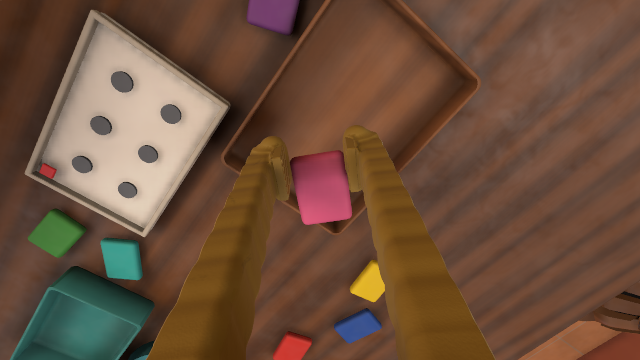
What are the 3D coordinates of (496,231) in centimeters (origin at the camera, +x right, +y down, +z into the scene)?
(23.1, 6.7, 38.9)

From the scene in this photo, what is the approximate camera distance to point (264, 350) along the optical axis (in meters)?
0.477

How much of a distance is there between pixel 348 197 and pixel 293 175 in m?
0.049

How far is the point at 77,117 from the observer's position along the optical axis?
1.011 ft

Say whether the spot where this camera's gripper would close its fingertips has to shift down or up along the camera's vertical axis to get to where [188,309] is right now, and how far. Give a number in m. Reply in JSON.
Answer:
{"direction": "down", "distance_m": 0.055}

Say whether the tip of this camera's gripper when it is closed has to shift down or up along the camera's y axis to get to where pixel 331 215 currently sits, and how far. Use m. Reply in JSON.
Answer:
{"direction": "down", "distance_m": 0.047}

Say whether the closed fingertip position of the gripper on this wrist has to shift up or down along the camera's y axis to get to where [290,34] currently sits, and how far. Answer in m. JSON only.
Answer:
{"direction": "up", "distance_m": 0.121}

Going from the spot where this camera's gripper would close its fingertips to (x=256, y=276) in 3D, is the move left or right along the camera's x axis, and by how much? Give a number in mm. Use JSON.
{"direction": "left", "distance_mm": 23}

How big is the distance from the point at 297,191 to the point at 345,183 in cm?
4.0

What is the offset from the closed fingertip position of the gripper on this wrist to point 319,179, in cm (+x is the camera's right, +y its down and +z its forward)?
(0.2, 1.7, 0.4)

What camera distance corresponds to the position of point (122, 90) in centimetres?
29.5

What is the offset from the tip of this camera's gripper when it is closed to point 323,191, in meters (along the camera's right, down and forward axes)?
(0.006, 0.026, 0.008)

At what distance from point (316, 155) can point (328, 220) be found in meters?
0.058

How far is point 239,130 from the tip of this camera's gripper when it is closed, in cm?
10.1

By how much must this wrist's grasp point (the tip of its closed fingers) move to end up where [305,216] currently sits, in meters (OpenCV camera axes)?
(-0.010, 0.048, 0.018)

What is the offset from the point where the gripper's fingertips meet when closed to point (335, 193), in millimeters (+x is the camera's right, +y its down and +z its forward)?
(15, 28, 9)

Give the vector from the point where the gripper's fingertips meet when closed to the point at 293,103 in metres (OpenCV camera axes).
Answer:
(-0.025, -0.063, 0.078)

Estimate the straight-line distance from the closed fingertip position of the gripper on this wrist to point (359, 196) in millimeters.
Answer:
136

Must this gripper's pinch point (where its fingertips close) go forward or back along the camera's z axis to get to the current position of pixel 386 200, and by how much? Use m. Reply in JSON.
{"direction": "back", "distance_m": 0.104}

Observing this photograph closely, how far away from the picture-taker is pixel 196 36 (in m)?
0.288
